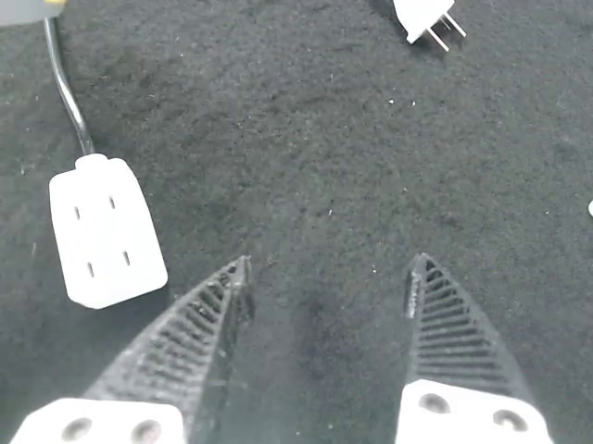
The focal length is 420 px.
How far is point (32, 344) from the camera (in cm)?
15.0
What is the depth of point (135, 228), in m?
0.143
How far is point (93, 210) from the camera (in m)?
0.143
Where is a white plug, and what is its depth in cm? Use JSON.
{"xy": [423, 18], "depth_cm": 19.1}
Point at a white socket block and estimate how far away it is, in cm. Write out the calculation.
Location: (107, 231)
Opposite edges: (80, 158), (122, 300)
Apparent size = √((122 - 80)² + (300 - 158)²) = 148 px
Actual size ≈ 5.3 cm
Distance = focal length · actual size / apparent size = 420 · 5.3 / 148 = 15.0 cm
